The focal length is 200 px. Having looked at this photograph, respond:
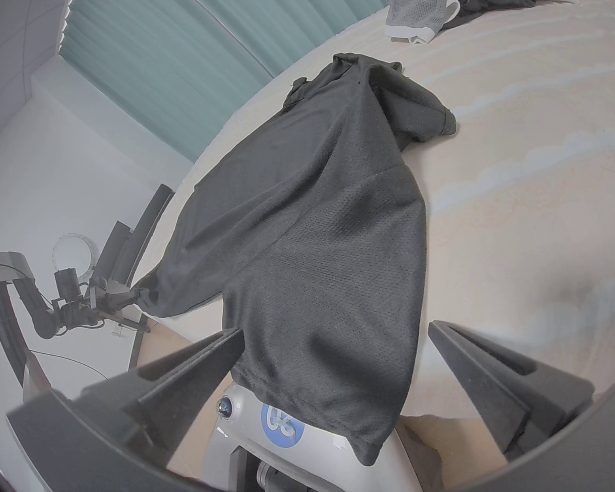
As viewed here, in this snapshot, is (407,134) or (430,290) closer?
(430,290)

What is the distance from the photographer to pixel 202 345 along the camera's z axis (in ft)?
0.249

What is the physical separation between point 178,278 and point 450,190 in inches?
15.84

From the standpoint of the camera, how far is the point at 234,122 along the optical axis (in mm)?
938

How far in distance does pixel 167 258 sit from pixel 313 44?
1.614 metres

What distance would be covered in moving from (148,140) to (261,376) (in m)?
2.880

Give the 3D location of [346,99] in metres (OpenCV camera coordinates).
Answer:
(0.049, -0.196, 0.231)

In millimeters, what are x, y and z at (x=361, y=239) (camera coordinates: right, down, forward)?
(30, -3, 113)

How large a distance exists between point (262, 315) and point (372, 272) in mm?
90

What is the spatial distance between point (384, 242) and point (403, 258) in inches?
0.53

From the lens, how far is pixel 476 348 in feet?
0.180

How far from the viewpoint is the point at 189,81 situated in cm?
137.3

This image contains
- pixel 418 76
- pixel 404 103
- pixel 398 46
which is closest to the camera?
pixel 404 103

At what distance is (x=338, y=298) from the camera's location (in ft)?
0.363

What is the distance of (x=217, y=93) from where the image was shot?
149.1 cm

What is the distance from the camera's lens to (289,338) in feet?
0.409

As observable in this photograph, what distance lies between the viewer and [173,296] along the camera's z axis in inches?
12.41

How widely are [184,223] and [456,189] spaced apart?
1.743 ft

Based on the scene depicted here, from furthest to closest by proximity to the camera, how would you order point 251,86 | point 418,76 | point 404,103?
point 251,86 → point 418,76 → point 404,103

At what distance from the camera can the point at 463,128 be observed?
4.11 inches

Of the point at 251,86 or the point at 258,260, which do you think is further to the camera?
the point at 251,86

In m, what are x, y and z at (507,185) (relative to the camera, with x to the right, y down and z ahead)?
(0.102, -0.029, 0.073)

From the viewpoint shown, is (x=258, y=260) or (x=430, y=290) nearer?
(x=430, y=290)
